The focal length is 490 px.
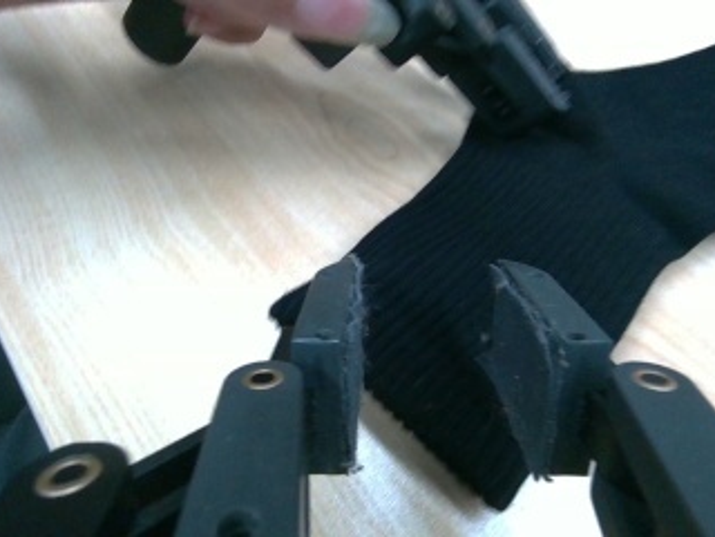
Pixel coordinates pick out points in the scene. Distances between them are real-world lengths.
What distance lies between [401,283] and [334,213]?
41mm

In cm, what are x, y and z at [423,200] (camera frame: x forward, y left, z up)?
(16.4, -2.3, 2.3)

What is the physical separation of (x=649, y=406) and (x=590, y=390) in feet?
0.034

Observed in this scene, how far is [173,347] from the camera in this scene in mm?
140

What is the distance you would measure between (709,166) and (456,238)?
10.2cm

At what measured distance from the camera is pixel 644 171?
6.55 inches

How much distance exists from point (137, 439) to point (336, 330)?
0.084 metres

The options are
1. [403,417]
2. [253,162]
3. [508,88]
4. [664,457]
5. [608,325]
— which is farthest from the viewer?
[253,162]

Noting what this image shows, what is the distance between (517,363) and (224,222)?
0.364ft

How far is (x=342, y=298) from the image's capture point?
81mm

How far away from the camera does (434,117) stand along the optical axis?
0.188 meters

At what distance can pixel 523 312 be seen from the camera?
80 millimetres

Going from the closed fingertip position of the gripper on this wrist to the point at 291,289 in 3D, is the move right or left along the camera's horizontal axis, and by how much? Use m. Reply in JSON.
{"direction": "left", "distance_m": 0.035}

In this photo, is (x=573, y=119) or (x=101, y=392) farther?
(x=573, y=119)

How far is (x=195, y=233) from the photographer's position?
0.160m

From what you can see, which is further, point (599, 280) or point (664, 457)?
point (599, 280)

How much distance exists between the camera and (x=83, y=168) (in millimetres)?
174

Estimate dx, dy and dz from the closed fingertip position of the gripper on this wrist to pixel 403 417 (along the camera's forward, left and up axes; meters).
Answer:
(0.000, 0.005, -0.026)

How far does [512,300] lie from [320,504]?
0.071m

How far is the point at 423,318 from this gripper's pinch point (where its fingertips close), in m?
0.015

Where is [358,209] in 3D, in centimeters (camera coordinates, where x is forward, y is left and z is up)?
(16.5, -0.1, 2.0)

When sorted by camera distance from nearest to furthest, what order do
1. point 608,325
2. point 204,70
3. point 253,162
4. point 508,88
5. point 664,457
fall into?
point 664,457
point 608,325
point 508,88
point 253,162
point 204,70

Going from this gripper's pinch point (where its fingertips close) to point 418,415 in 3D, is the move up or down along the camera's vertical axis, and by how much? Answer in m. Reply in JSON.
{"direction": "down", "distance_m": 0.025}

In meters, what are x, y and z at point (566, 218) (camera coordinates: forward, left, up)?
(0.157, -0.069, 0.017)

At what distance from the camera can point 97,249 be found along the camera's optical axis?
0.514 ft

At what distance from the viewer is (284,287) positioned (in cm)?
14.9
